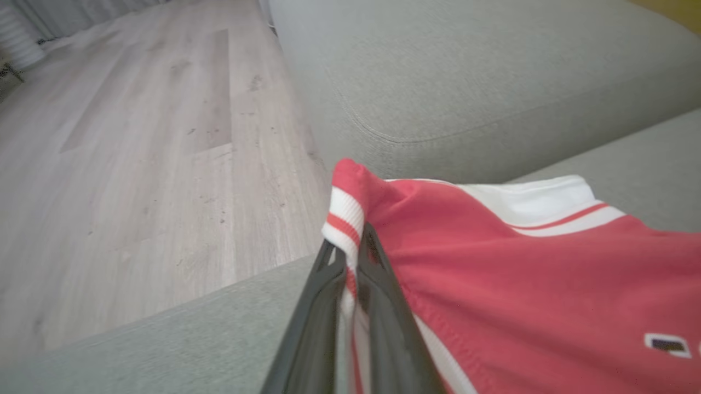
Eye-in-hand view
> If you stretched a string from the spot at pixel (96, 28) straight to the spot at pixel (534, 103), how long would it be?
About 3.393 metres, straight-line.
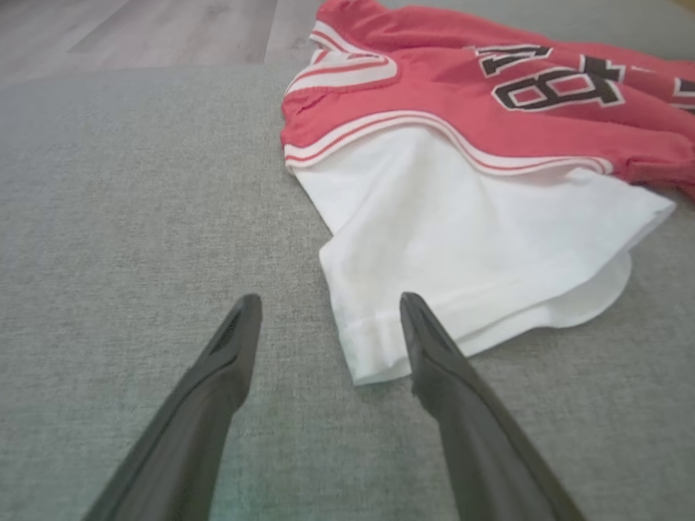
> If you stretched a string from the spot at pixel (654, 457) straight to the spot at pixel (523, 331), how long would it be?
About 0.051 metres, straight-line.
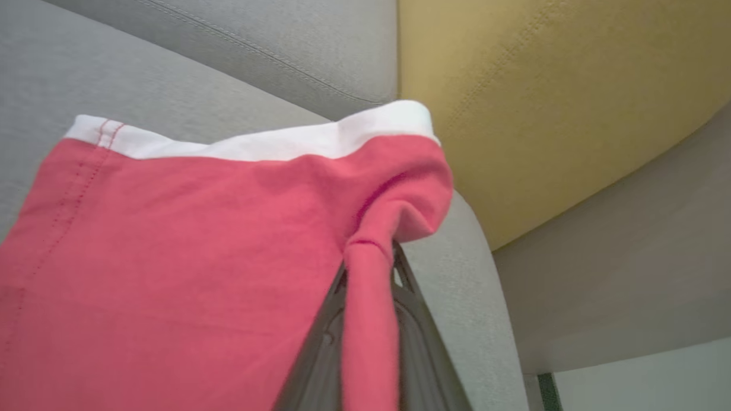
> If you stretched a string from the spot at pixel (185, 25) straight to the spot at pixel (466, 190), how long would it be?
About 0.420 metres, straight-line.
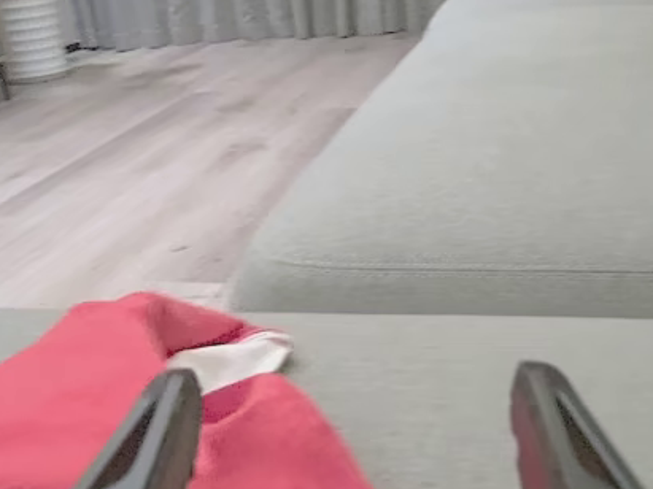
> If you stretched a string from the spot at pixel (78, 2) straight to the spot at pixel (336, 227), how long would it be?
About 3.719 metres, straight-line.
